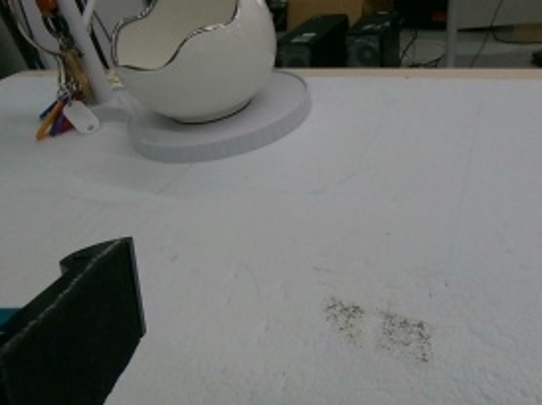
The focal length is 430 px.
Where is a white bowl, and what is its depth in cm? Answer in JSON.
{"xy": [194, 46], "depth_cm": 29.9}
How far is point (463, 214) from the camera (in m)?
0.243
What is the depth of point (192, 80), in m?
0.312
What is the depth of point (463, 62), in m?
2.037
